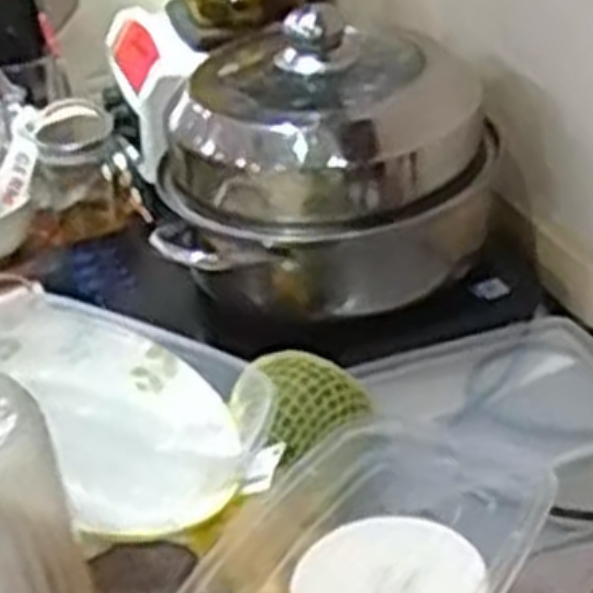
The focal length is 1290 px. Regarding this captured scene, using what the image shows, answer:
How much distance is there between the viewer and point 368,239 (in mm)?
921

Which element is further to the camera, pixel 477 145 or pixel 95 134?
pixel 95 134

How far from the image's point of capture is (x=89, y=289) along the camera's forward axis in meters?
1.042

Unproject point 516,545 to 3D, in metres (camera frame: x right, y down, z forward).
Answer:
(0.111, 0.125, 0.648)

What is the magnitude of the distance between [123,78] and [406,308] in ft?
1.303

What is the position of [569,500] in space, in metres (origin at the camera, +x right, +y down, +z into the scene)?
(0.172, 0.128, 0.804)

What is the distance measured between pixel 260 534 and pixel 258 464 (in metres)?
0.073

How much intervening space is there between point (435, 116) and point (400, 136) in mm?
29

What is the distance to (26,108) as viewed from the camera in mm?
1144

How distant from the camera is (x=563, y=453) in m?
0.844

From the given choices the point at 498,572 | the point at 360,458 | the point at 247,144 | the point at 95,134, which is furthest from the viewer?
the point at 95,134

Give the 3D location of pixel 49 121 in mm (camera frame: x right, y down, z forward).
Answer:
(-220, -156, 1156)

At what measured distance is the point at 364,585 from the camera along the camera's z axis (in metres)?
0.642

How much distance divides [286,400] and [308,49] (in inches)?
11.09

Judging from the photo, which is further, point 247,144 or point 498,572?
point 247,144

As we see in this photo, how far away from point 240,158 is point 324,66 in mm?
91

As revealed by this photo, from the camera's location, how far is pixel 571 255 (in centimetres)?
99.4

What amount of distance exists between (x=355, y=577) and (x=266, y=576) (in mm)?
62

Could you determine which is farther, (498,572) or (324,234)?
(324,234)

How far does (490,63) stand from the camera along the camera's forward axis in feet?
3.478

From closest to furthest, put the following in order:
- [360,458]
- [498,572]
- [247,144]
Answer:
[498,572], [360,458], [247,144]

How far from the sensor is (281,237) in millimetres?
914

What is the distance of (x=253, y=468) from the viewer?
2.472 ft
